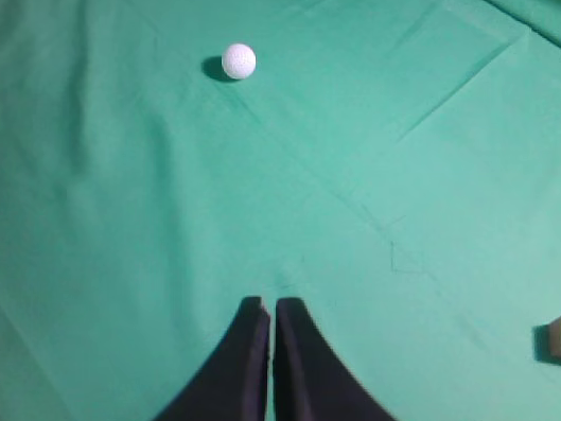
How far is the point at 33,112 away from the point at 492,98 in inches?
21.07

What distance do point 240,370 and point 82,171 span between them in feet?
1.684

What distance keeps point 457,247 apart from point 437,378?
0.130m

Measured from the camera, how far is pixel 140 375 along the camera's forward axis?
453 millimetres

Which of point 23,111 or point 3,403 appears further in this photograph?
point 23,111

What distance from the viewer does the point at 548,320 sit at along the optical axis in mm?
490

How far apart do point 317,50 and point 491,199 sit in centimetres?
28.2

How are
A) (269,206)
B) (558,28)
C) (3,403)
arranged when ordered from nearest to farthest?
(3,403), (269,206), (558,28)

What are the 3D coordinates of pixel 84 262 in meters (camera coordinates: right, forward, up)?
(-0.187, 0.500, -0.049)

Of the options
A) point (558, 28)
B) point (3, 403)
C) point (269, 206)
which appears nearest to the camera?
point (3, 403)

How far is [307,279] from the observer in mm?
507

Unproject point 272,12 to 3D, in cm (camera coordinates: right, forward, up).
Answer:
(-1.1, 69.3, 26.9)

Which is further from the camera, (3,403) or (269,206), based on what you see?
(269,206)

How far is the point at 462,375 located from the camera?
0.465 meters

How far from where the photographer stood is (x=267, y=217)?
540mm

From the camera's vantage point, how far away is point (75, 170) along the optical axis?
0.550 m

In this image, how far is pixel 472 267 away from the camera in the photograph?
514mm

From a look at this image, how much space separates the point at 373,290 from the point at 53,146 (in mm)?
371

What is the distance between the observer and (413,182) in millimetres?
562

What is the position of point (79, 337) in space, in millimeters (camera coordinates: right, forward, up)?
(-177, 465, -111)

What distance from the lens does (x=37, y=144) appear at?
56.5 centimetres

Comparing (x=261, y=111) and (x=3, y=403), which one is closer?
(x=3, y=403)

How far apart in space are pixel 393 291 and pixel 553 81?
0.349m
